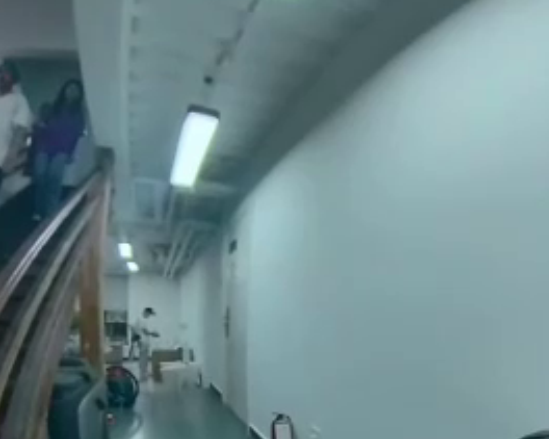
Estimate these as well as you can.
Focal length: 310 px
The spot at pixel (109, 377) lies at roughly 302 centimeters from the camera.
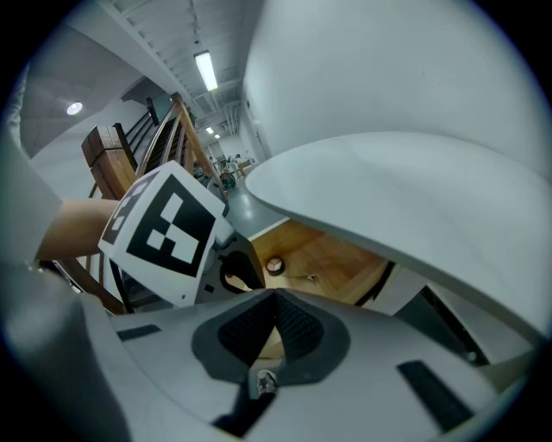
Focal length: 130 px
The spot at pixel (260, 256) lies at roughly 34 centimeters from the camera.
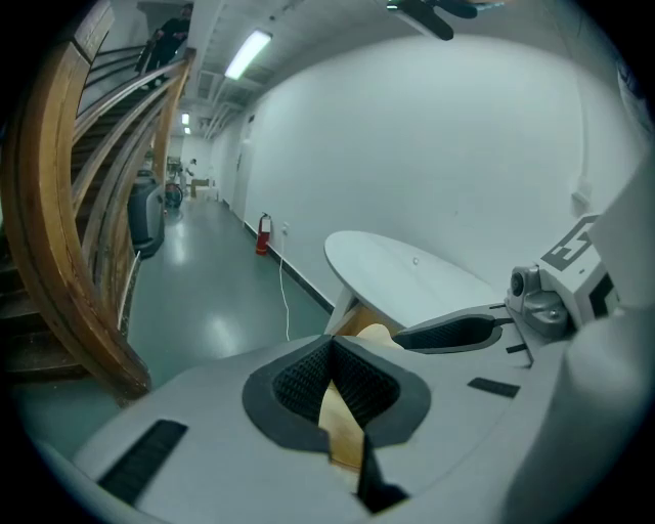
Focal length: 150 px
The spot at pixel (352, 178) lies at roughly 90 centimeters from the camera.
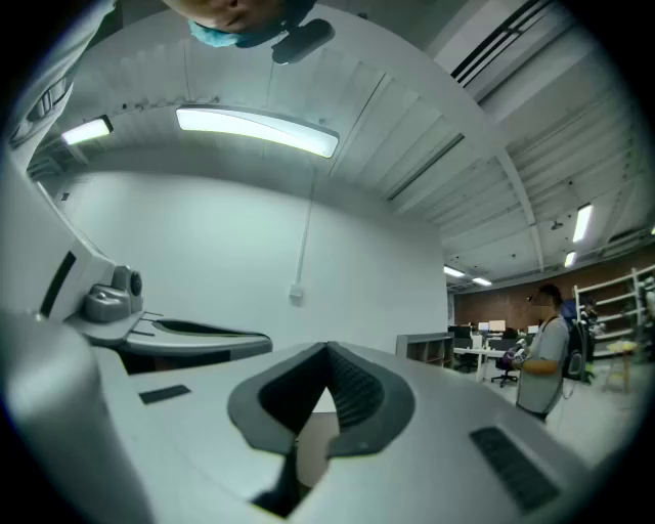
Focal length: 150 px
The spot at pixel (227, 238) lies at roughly 106 centimeters from the camera.
